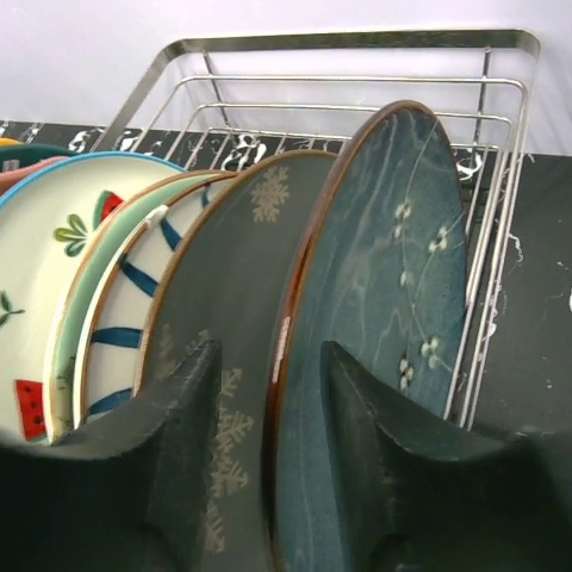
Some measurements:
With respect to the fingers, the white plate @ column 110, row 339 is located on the left.
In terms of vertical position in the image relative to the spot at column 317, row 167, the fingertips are further down.
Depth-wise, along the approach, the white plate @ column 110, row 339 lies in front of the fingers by 0.023 meters.
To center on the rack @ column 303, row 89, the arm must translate right.
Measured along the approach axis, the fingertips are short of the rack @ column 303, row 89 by 0.319 meters.
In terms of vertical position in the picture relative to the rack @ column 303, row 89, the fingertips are further down.
